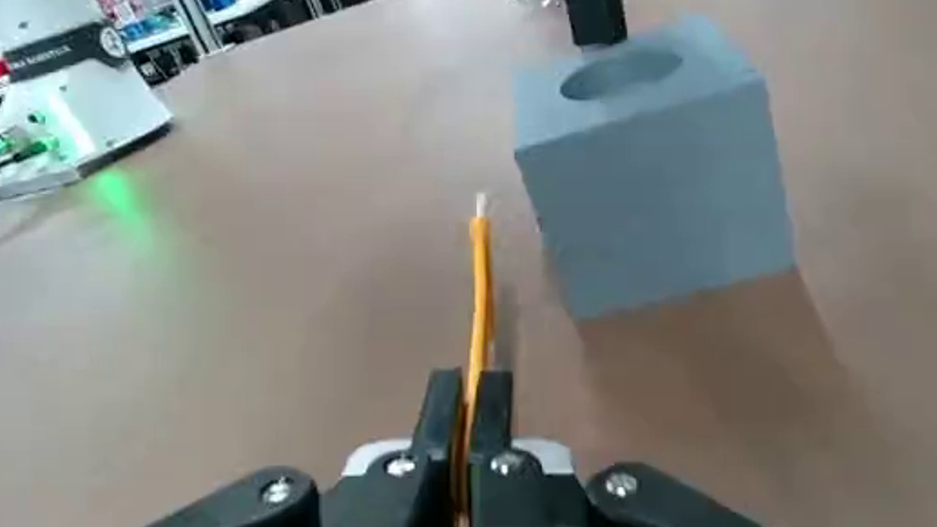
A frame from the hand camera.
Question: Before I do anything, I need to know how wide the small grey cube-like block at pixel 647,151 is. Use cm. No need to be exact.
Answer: 9 centimeters

